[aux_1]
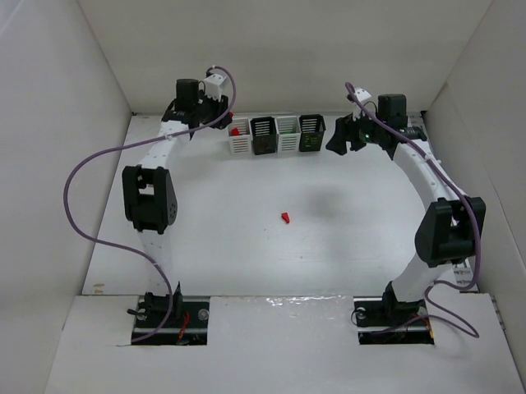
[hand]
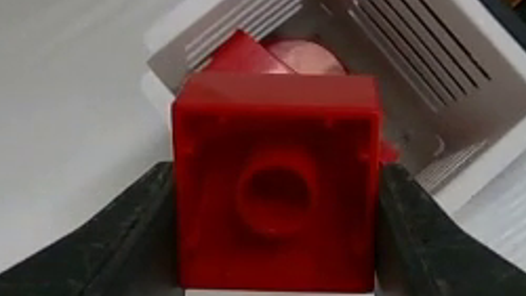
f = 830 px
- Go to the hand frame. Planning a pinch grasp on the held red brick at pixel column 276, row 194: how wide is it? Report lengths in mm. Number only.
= 32
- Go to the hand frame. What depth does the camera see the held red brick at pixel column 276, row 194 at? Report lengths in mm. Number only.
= 132
